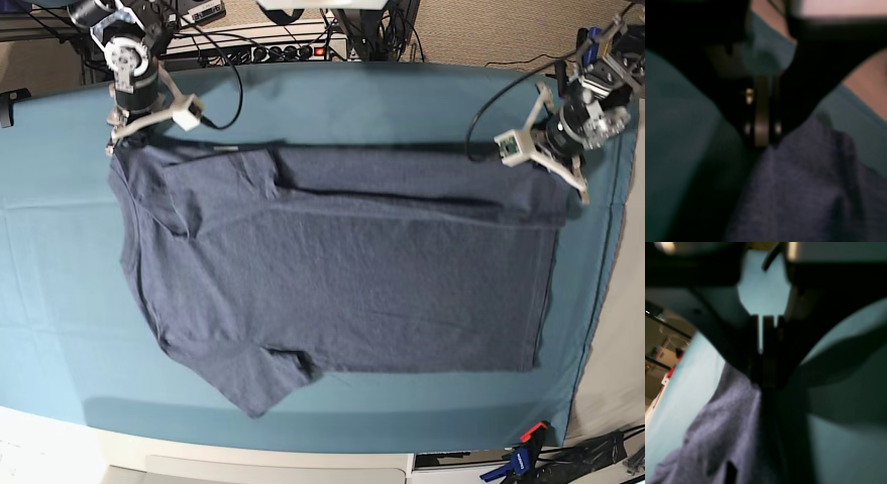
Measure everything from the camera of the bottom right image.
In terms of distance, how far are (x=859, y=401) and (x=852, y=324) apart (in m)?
0.042

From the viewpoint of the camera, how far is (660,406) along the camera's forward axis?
1.952 ft

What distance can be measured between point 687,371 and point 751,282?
30.1 centimetres

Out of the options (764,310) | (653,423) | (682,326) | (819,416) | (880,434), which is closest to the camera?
(880,434)

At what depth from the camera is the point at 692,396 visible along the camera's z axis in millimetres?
309

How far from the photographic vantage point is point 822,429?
0.257 ft

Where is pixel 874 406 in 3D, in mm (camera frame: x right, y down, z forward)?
(39, 16, 66)

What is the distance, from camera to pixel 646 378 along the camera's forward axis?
3.369 m

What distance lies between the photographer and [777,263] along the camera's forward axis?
26.7cm

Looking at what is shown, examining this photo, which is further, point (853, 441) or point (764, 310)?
point (764, 310)

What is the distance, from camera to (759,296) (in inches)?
10.31

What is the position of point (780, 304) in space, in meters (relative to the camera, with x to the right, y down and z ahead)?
(0.015, -0.060, 0.181)

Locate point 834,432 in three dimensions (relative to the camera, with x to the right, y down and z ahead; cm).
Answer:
(2.8, 2.8, 7.3)

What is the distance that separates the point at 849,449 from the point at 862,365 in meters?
0.034

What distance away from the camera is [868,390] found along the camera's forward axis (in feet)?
0.231

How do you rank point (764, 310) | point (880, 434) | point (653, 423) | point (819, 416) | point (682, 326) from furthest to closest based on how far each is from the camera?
point (682, 326) > point (653, 423) > point (764, 310) > point (819, 416) > point (880, 434)

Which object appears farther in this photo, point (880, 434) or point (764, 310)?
point (764, 310)

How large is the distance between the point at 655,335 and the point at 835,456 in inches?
179.99

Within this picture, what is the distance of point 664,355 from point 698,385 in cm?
375.0

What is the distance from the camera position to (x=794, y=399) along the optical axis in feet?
0.326

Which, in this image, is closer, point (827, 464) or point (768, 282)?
point (827, 464)

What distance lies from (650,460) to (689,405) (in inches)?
5.41

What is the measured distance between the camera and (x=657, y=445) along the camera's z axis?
1.095 ft
